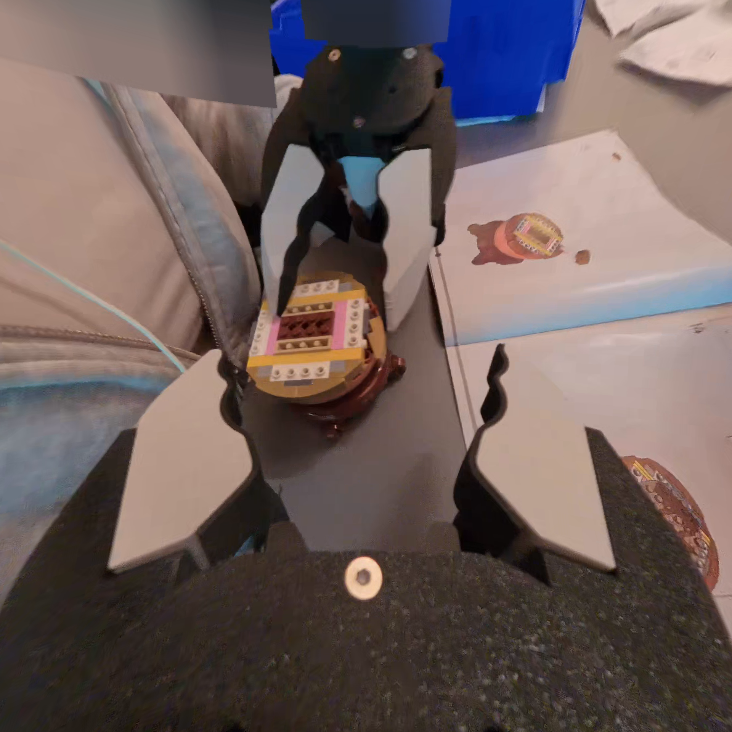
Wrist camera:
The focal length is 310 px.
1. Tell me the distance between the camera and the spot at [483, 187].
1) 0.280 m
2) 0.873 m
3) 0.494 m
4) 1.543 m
1
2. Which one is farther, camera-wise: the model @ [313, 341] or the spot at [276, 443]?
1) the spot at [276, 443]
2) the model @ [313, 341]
1
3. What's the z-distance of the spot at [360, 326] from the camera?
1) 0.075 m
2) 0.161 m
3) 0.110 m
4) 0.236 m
2
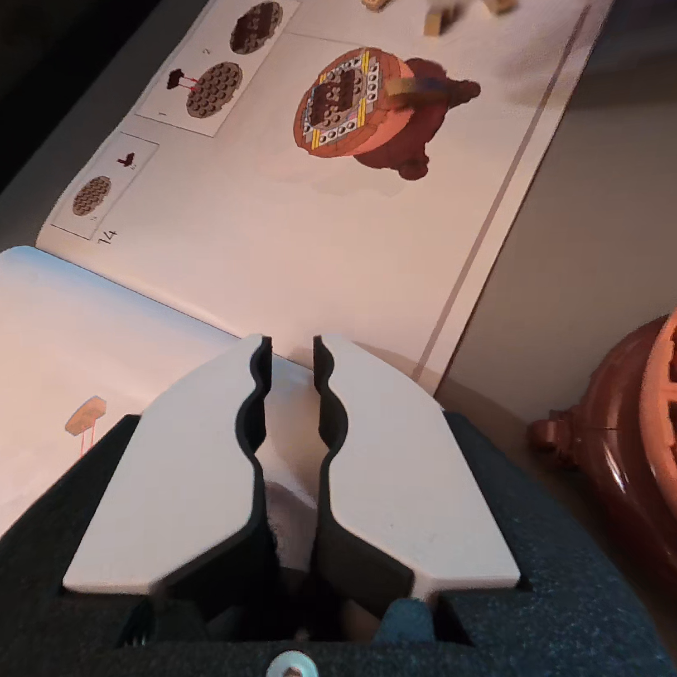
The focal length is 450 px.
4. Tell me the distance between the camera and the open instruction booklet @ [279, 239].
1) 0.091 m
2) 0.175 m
2
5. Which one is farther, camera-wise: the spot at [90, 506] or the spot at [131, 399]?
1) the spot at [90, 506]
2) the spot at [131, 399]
2
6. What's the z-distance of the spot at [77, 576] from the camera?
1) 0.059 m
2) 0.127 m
1
